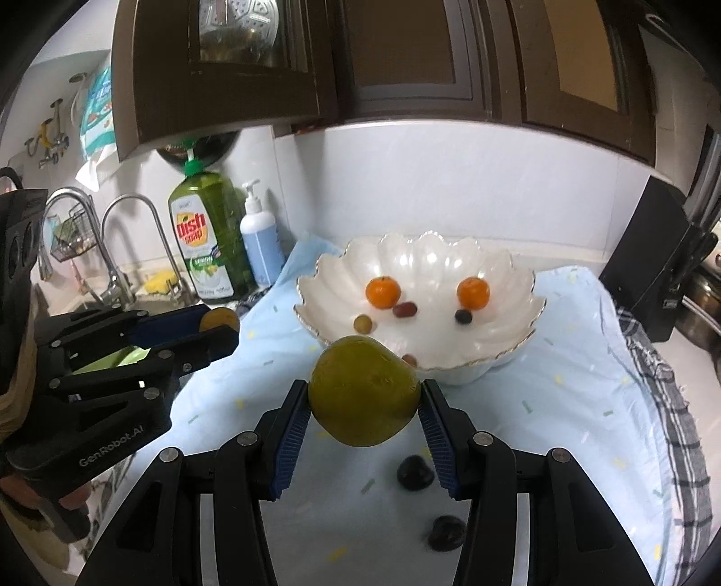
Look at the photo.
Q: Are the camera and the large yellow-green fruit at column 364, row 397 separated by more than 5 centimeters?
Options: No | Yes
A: Yes
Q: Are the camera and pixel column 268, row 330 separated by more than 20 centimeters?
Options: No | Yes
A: Yes
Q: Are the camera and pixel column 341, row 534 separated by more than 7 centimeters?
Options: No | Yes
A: Yes
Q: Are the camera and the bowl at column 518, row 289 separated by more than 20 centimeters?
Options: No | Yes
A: Yes
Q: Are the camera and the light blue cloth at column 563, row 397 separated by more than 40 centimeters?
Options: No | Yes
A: No
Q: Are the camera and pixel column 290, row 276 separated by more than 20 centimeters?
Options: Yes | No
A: Yes
